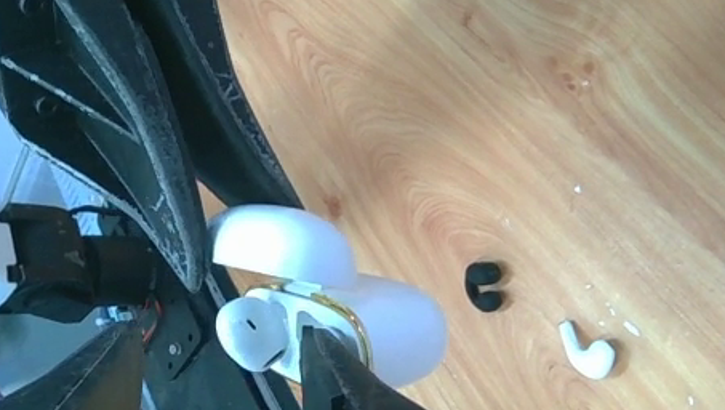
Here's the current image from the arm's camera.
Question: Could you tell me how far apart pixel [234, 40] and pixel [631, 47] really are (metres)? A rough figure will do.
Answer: Best guess: 0.30 metres.

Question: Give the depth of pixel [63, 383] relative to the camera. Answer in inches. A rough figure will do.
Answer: The camera is 4 inches from pixel [63, 383].

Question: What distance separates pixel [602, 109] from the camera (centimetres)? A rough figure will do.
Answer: Roughly 35 centimetres.

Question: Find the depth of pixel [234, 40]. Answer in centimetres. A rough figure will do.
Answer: Roughly 54 centimetres.

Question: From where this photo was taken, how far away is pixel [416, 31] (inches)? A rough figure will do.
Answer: It's about 17 inches away.

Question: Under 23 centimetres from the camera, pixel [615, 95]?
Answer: No.

